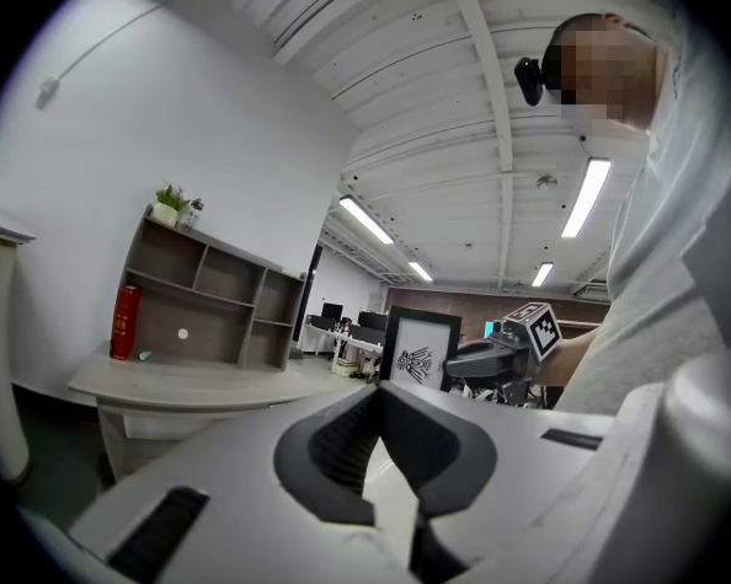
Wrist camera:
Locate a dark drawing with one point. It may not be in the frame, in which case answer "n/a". (421, 353)
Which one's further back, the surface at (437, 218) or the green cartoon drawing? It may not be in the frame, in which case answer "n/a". n/a
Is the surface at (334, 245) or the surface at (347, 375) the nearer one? The surface at (347, 375)
